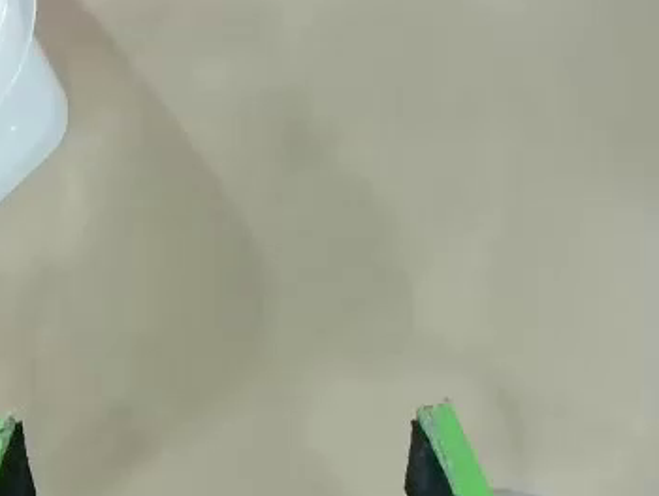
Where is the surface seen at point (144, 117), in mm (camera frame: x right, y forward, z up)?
(-69, 249, 50)

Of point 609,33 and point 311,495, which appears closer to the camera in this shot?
point 311,495

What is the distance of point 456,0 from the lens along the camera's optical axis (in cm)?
25.9

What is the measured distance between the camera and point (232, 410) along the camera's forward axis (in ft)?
0.783

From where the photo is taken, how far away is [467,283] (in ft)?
0.810

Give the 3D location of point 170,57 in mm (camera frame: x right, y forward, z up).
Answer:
(-60, 252, 74)

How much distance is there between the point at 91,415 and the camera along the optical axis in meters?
0.236

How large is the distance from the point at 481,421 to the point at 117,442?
133mm

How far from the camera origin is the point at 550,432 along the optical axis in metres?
0.242

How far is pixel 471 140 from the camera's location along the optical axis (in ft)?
0.829

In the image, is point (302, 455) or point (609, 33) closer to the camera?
point (302, 455)

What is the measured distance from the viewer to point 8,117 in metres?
0.181

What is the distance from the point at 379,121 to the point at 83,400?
0.151 m

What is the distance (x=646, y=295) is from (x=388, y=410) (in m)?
0.111

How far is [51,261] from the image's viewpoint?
242mm

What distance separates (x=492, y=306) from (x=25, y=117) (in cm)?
17.4

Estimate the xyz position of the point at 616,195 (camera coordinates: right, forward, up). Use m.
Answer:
(0.113, 0.253, 0.020)

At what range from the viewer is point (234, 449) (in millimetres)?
237

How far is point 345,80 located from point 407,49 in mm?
28

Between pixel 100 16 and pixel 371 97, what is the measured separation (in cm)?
11.3
